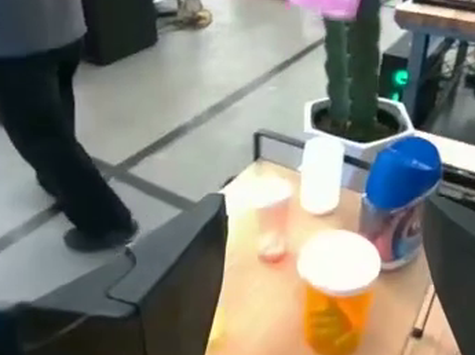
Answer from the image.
What's the spacing between the jaw tips and the white pot at pixel (361, 147), in cm?
Distance is 38.0 cm.
how far away is the white cap at pixel (335, 292) from the camera in this shot
Use cm.
Somewhere near 24.6 cm.
The squat blue jar at pixel (402, 198): how far in front of the fingers, along the direction the hand points, in cm?
About 17.0 cm.
what in-plane offset gets the end effector aligned with the white cap at pixel (335, 292) in the wrist cam view
Use cm.
Adjust 1.3 cm to the right and 10.7 cm down.
